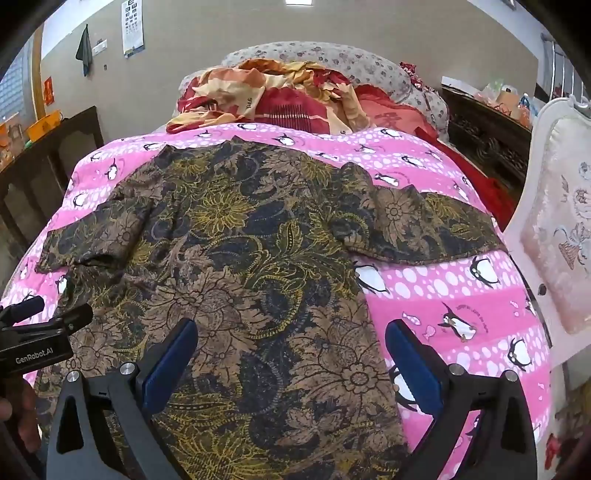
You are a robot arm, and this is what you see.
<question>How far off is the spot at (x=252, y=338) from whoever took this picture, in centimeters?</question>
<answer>Approximately 20.3 cm</answer>
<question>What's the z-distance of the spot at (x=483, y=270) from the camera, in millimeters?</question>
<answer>Approximately 241 mm</answer>
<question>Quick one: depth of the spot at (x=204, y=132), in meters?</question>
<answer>Approximately 0.468 m</answer>
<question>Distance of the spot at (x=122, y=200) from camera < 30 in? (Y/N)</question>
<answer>Y</answer>
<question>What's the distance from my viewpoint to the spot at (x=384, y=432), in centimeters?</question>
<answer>Approximately 13.4 cm</answer>
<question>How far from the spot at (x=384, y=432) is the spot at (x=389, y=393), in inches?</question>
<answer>Approximately 1.4 in</answer>
